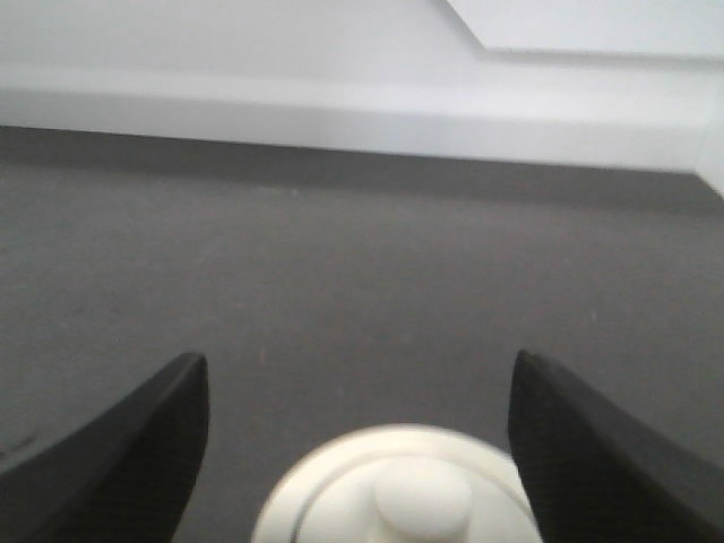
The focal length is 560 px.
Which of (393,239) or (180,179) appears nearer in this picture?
(393,239)

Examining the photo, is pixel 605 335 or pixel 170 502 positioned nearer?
pixel 170 502

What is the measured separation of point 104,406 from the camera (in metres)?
0.289

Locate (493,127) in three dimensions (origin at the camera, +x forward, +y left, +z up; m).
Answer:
(0.644, -0.146, 0.148)

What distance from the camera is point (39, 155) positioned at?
2.077ft

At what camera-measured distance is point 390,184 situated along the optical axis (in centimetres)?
58.1

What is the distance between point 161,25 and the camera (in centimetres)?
64.2

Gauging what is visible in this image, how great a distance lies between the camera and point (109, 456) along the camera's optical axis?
0.248 ft

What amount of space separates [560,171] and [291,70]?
328 millimetres

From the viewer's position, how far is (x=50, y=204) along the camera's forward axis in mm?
513

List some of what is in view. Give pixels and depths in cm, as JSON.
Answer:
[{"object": "round off-white knobbed lid", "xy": [397, 489], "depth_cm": 14.0}]

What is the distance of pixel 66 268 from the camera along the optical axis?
413 mm

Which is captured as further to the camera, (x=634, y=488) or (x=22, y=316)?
(x=22, y=316)

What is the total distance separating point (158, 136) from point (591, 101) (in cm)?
51.9

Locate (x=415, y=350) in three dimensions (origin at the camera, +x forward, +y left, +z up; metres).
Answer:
(0.338, -0.029, -0.058)

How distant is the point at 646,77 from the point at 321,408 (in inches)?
20.40

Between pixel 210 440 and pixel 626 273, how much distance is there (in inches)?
12.82

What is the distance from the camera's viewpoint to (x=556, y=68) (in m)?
0.604
